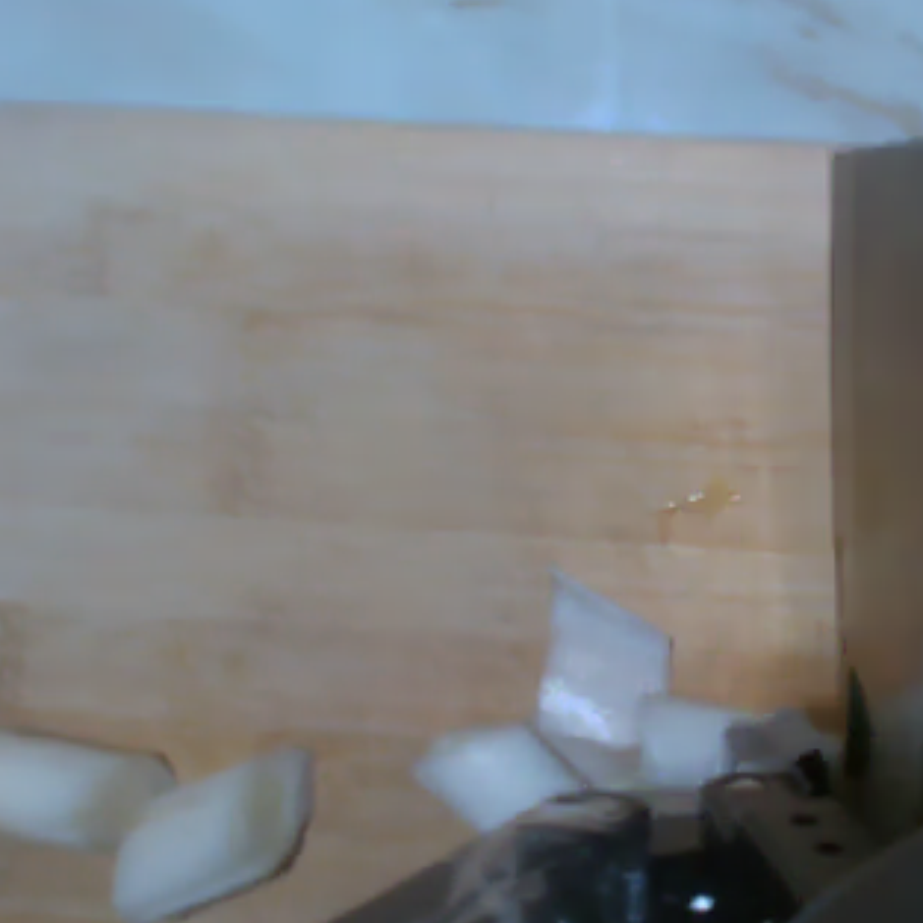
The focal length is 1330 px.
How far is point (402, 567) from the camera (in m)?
0.26
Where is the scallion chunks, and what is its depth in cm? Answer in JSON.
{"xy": [213, 827], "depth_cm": 24.2}
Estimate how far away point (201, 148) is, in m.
0.26
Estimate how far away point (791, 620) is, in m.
0.25
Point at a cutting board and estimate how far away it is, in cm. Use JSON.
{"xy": [346, 417], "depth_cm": 25.9}
